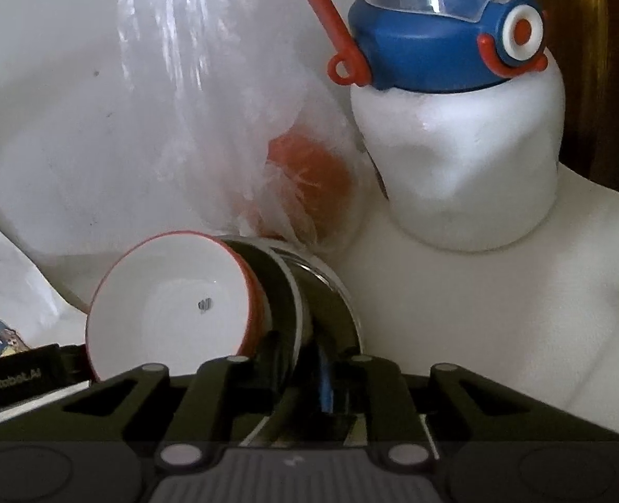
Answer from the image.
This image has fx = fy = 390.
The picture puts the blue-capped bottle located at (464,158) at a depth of 15 cm.
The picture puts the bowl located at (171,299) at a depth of 16 cm.
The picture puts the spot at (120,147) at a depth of 21 cm.
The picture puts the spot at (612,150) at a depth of 20 cm.
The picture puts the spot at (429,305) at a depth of 20 cm.
